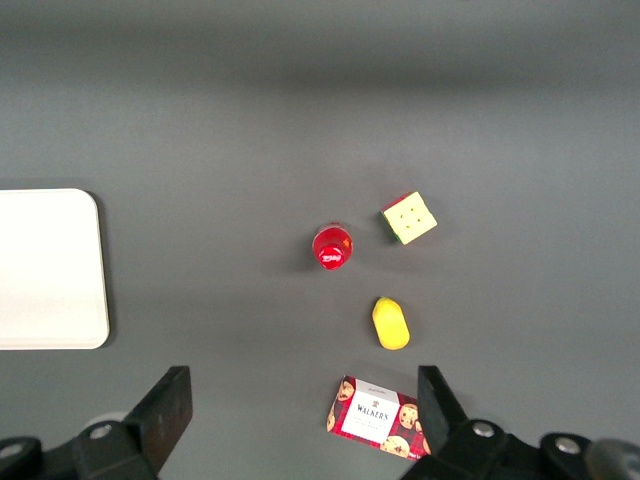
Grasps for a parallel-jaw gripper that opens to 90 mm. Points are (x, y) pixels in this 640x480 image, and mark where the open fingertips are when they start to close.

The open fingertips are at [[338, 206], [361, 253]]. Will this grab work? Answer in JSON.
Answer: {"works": false, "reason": "misses"}

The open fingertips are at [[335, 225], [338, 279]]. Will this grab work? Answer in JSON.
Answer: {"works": true}

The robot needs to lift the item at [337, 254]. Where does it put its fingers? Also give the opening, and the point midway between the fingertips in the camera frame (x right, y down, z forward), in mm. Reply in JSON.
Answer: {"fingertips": [[322, 227], [344, 274]], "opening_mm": 63, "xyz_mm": [11, 13, 461]}

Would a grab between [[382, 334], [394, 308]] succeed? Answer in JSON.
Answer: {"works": false, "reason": "too_narrow"}

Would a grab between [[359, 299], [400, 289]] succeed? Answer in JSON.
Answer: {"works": false, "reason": "misses"}

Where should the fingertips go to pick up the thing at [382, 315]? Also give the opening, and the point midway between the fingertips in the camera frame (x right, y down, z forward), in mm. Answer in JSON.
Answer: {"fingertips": [[369, 327], [408, 314]], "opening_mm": 65, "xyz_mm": [102, 128, 613]}

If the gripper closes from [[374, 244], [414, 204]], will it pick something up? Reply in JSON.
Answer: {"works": false, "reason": "finger_hits_object"}

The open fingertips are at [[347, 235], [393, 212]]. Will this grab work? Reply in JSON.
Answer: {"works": false, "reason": "finger_hits_object"}

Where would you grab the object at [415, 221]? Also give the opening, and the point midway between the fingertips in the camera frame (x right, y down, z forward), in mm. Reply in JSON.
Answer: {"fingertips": [[384, 231], [428, 203]], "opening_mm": 78, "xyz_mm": [123, -35, 584]}

